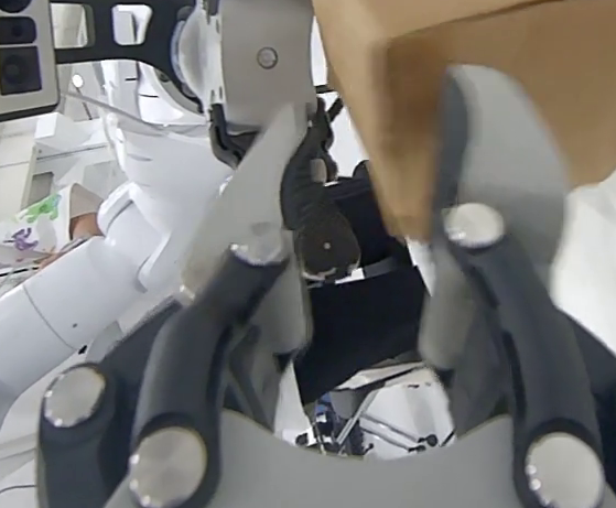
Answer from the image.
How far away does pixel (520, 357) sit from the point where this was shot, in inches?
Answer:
Looks like 2.7in.
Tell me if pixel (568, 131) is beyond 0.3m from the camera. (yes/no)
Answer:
No
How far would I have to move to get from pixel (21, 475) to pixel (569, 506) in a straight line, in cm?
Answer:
About 88.4cm, straight-line.
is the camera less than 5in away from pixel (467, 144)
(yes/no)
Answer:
Yes
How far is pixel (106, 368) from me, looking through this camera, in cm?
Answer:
Estimated at 8.4cm.
